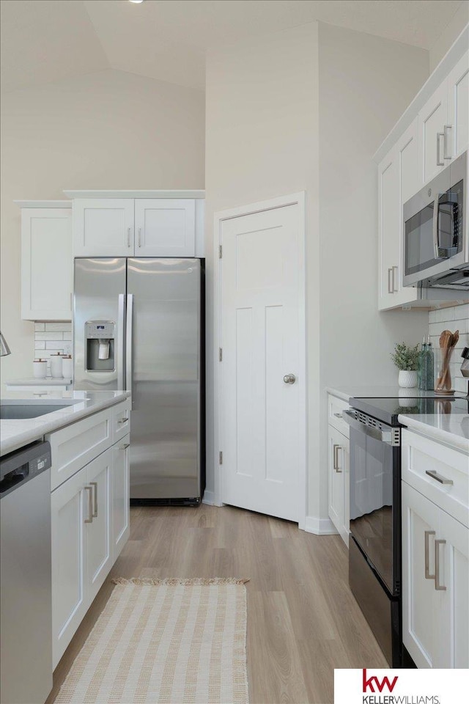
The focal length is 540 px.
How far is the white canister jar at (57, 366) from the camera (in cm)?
464.1
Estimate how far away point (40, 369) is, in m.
4.49
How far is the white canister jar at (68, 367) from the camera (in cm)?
445.7
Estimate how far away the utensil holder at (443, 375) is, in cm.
282.4
